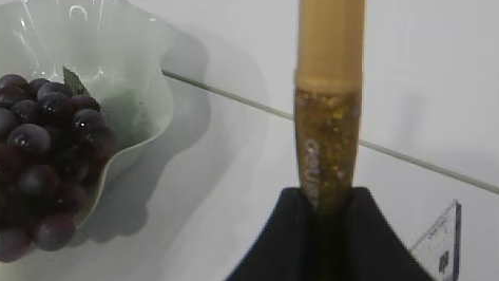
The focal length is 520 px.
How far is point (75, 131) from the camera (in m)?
0.286
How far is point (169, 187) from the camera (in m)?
0.337
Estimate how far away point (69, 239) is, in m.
0.249
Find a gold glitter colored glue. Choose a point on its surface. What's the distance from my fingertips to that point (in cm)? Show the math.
Where the fingertips would meet: pixel (321, 202), depth ≈ 12.1 cm
Gold glitter colored glue: pixel (328, 77), depth ≈ 9.8 cm
Ahead = object depth − fingertip depth = 9.8 − 12.1 = -2.3 cm
Right of the fingertips ≈ 0.1 cm
Down from the fingertips ≈ -2.9 cm
Distance = √(ahead² + right² + down²) = √((-2.3)² + 0.1² + (-2.9)²) = 3.7 cm
